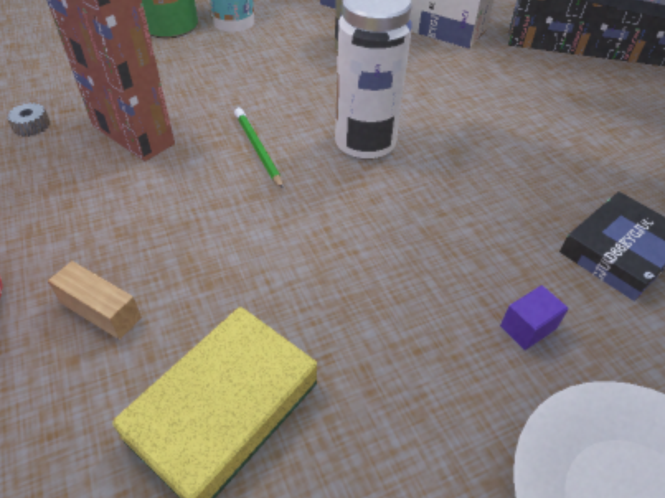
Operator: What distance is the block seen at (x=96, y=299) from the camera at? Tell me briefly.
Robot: Close to 39.2cm.
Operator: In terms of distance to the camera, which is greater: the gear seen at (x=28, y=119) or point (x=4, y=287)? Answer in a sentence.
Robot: The gear seen at (x=28, y=119) is further.
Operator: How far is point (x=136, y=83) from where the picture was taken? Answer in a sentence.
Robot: It's 48.1cm away.
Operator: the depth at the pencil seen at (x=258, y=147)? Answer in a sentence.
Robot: It's roughly 54.1cm from the lens.
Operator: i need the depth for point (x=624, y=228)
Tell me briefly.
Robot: Somewhere near 45.9cm.
